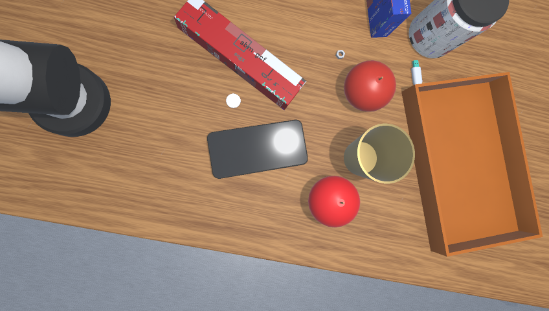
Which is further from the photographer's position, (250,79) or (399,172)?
(250,79)

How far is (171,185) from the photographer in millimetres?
522

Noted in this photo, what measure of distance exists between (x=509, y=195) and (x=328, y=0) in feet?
1.498

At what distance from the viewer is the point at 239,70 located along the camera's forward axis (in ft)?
1.702

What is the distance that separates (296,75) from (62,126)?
34.4 cm

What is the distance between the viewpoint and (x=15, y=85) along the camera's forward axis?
33.3 cm

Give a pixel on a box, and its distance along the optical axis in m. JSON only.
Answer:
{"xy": [239, 52], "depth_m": 0.510}

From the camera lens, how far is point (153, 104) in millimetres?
528

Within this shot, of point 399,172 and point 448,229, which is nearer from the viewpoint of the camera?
point 399,172

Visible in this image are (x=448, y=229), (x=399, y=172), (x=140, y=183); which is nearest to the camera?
(x=399, y=172)

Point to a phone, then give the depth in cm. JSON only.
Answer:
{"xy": [257, 148], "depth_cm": 53.3}

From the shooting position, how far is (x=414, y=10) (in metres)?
0.592

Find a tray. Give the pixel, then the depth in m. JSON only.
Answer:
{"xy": [470, 164], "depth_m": 0.580}

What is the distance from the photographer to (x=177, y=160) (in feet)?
1.725

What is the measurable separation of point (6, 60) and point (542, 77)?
0.794 meters

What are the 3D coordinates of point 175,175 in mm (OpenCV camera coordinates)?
(-153, 32, 524)

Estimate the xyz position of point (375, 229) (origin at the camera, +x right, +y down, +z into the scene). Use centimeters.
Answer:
(16.6, 12.0, 55.5)

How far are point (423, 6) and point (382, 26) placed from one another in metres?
0.120

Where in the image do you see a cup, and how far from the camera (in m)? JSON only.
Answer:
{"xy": [381, 154], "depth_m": 0.545}

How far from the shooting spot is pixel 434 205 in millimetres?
531

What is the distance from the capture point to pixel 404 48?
0.584m
